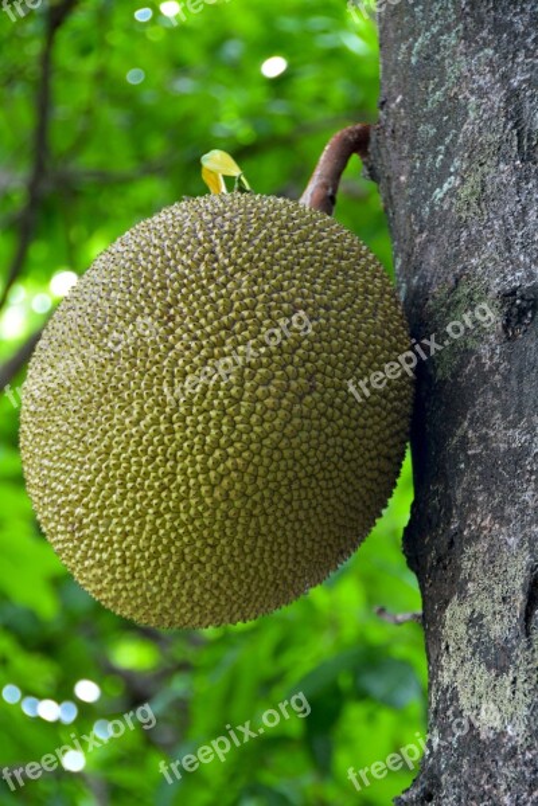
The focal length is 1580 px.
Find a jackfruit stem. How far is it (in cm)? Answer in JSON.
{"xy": [335, 167], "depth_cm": 131.4}
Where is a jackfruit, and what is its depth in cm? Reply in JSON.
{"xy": [214, 410], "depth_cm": 110.6}
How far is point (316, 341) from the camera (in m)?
1.118
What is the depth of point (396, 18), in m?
1.232
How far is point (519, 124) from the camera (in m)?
1.094
